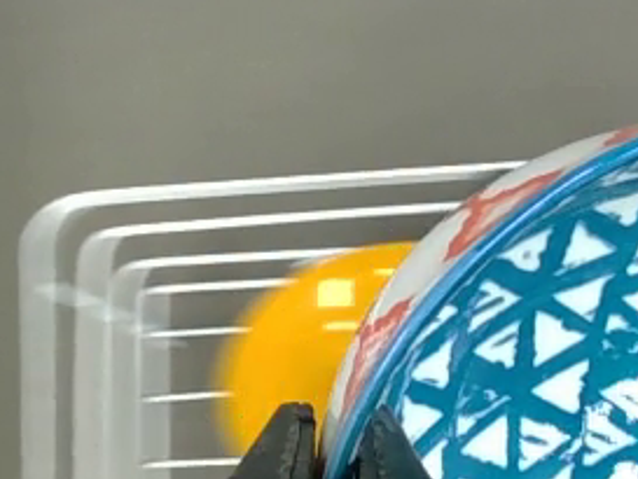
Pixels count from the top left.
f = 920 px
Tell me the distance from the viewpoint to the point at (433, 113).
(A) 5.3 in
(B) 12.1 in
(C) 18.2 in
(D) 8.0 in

C

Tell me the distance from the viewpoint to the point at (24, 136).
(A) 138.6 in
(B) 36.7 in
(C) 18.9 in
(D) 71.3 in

C

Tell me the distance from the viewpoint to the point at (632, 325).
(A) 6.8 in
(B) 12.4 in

A

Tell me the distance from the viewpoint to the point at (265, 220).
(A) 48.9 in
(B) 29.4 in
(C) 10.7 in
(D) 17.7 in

D

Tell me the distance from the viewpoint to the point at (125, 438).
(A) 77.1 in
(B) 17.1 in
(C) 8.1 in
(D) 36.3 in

B

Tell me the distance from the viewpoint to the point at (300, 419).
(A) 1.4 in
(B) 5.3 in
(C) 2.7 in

B

